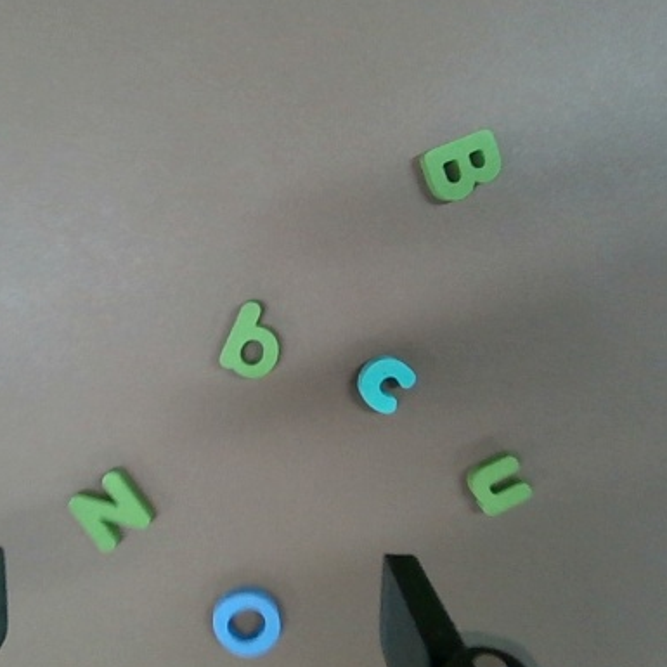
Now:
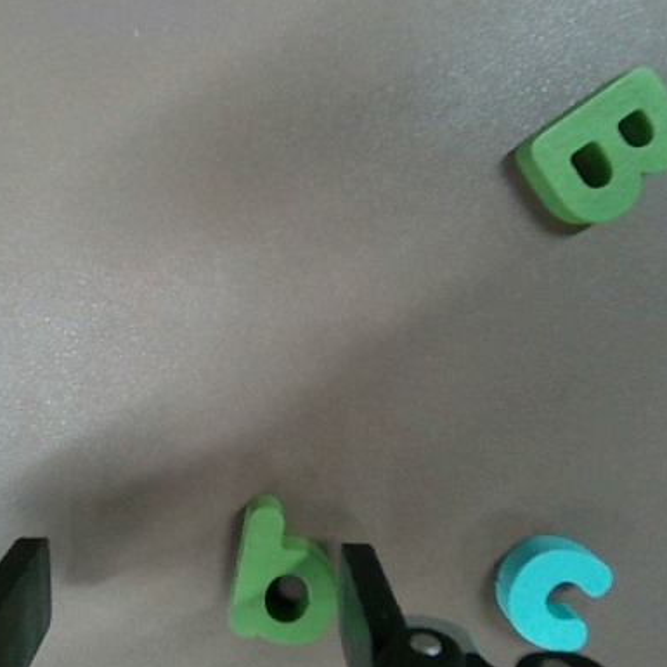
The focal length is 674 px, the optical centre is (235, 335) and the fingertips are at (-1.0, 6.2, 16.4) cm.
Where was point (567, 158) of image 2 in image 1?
[441, 165]
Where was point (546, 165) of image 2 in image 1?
[430, 166]
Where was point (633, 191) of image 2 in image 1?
[469, 188]
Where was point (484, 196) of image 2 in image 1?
[399, 176]
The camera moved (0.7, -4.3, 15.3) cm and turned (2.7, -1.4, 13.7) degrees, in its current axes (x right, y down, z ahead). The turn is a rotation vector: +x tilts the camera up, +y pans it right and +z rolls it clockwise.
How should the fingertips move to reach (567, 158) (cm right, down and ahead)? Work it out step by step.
Same point in image 1: (441, 165)
Lens distortion: small
With the camera's turn undone = (441, 165) rotated by (-2.7, 1.4, -13.7) degrees = (414, 152)
Parallax in x = 414 − 567 = -153 px
Pixels from centre = 414 − 235 = 179 px
Depth = (focal length × move right − pixels from centre × move ahead) / parallax = (674 × 0.7 − 179 × 15.3) / (-153) = (471.8 − 2738.7) / (-153) = -2266.9 / (-153) = 14.8 cm
Right of the camera = (x − centre x) × depth / focal length = (567 − 235) × 14.8 / 674 = 7.3 cm
Down from the camera = (y − centre y) × depth / focal length = (158 − 335) × 14.8 / 674 = -3.9 cm
Offset = (right, down, depth) − fingertips = (7.3, -3.9, 14.8) − (-1.0, 6.2, 16.4) = (8.3, -10.1, -1.6) cm
Between the fingers? no
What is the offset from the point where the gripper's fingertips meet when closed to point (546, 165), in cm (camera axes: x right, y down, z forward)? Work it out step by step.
Same point in image 1: (430, 166)
Lens distortion: small
With the camera's turn undone = (430, 166) rotated by (-2.7, 1.4, -13.7) degrees = (404, 155)
Parallax in x = 404 − 546 = -142 px
Pixels from centre = 404 − 235 = 169 px
Depth = (focal length × move right − pixels from centre × move ahead) / parallax = (674 × 0.7 − 169 × 15.3) / (-142) = (471.8 − 2585.7) / (-142) = -2113.9 / (-142) = 14.9 cm
Right of the camera = (x − centre x) × depth / focal length = (546 − 235) × 14.9 / 674 = 6.9 cm
Down from the camera = (y − centre y) × depth / focal length = (165 − 335) × 14.9 / 674 = -3.8 cm
Offset = (right, down, depth) − fingertips = (6.9, -3.8, 14.9) − (-1.0, 6.2, 16.4) = (7.9, -10.0, -1.5) cm
Between the fingers? no
